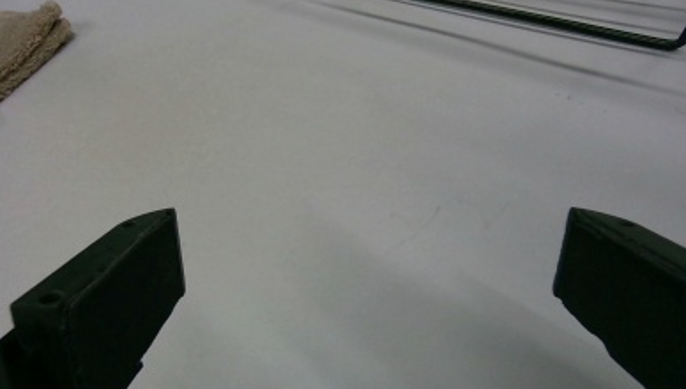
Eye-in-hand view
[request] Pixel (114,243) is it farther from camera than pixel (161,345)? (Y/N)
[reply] N
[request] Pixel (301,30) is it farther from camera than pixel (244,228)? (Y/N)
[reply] Y
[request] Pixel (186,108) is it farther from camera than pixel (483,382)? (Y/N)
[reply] Y
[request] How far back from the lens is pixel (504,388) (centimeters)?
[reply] 11.1 centimeters
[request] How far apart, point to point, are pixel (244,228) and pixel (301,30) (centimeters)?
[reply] 14.7 centimeters
